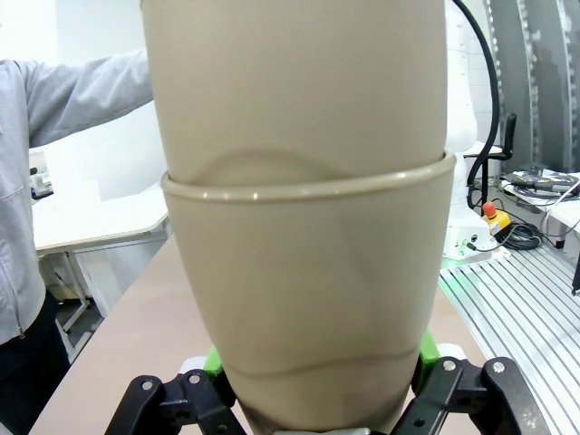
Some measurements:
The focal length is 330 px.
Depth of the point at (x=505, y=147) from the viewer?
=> 2236 mm
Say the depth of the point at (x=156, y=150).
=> 2731 mm
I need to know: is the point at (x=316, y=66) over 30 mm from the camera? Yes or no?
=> yes
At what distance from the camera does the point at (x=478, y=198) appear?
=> 2798 mm
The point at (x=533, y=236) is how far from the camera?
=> 810 mm
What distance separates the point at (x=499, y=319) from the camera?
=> 565 mm
